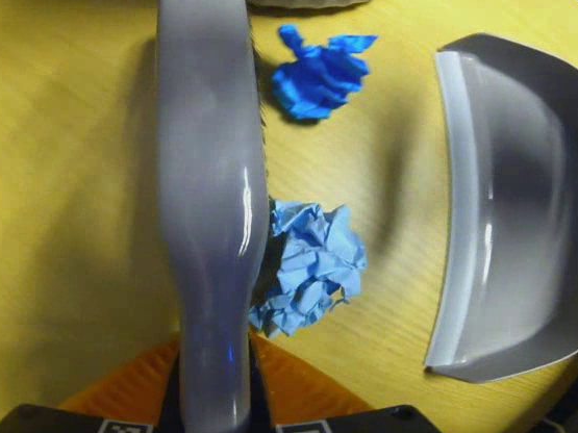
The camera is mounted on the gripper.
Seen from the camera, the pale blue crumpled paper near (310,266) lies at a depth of 13.4 centimetres.
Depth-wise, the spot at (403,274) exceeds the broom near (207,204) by 8.6 centimetres.
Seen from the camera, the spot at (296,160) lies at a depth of 16.0 centimetres.
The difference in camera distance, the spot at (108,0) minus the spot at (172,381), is 5.7 centimetres.
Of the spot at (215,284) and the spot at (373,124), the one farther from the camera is the spot at (373,124).
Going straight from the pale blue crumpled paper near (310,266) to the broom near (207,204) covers 6.8 centimetres.
